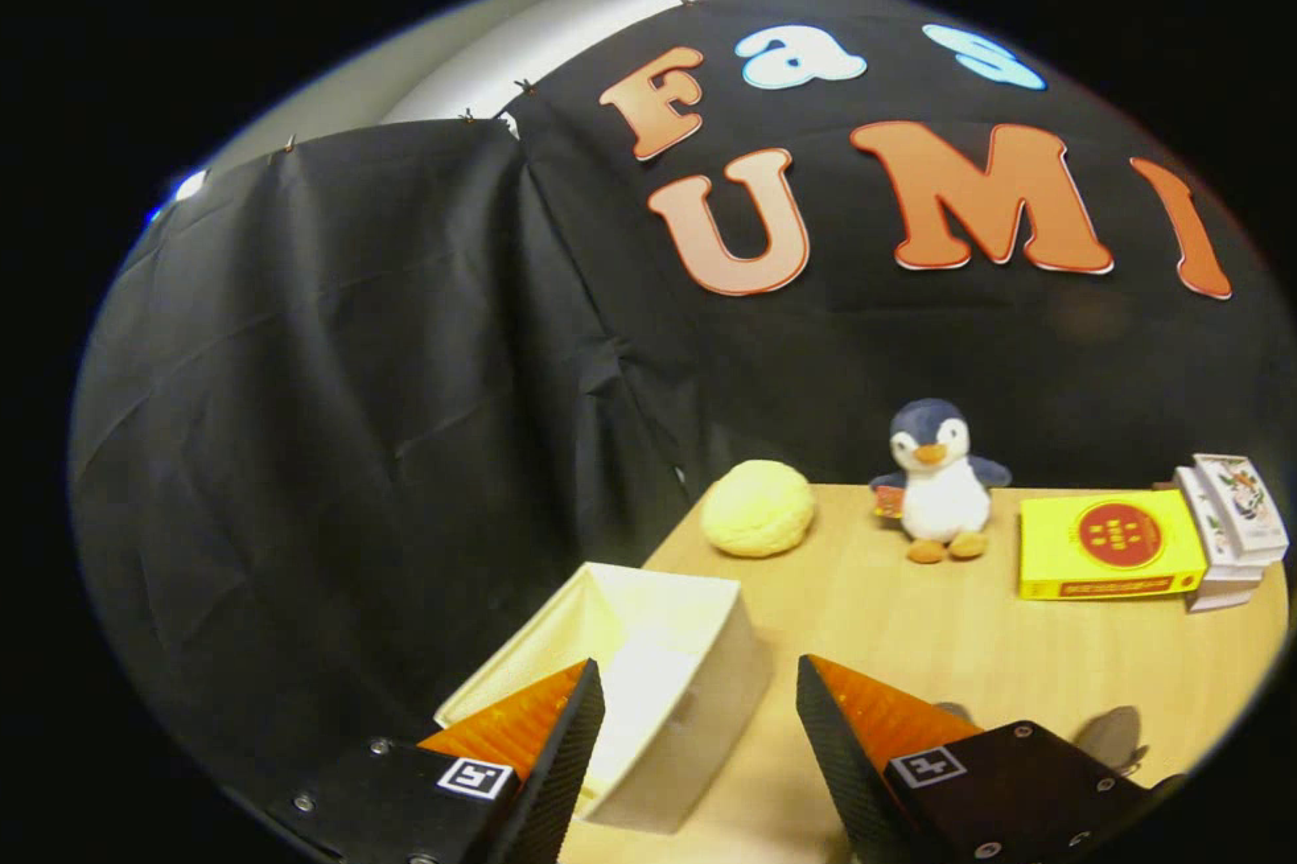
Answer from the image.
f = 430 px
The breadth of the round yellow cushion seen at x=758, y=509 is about 18.0 centimeters.
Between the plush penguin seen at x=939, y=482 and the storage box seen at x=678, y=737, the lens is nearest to the storage box.
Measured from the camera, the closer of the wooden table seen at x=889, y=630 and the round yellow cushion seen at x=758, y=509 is the wooden table.
